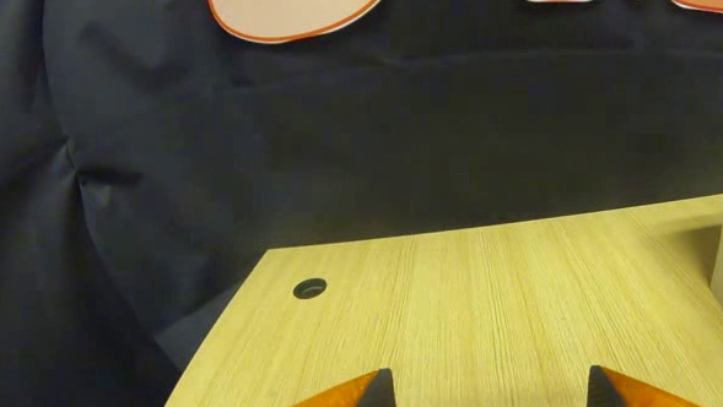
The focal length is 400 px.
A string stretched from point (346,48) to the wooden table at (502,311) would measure 420 millimeters.
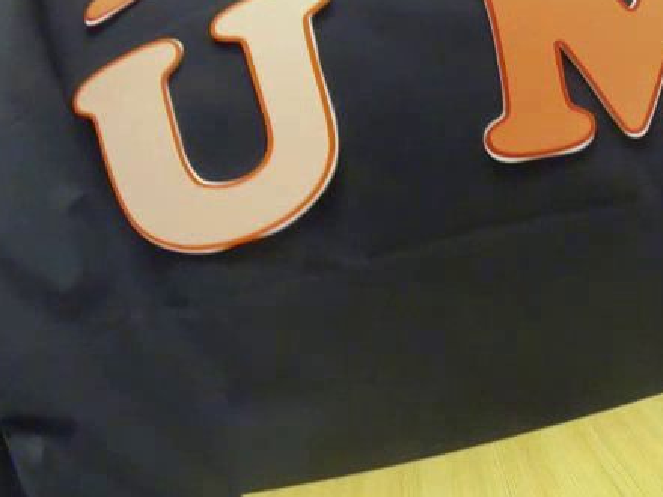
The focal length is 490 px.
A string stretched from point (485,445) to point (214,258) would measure 427 millimeters.
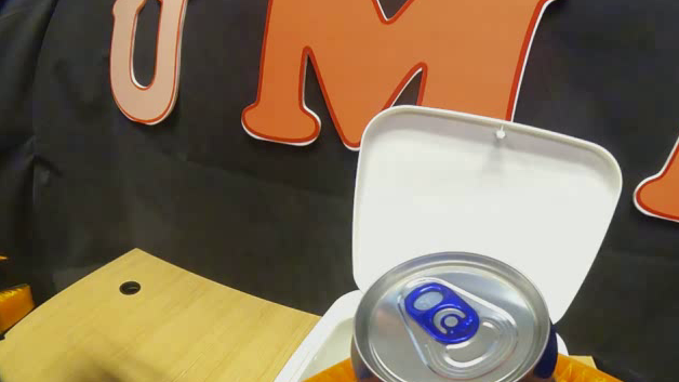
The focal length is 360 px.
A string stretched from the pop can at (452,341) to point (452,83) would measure 319 millimeters.
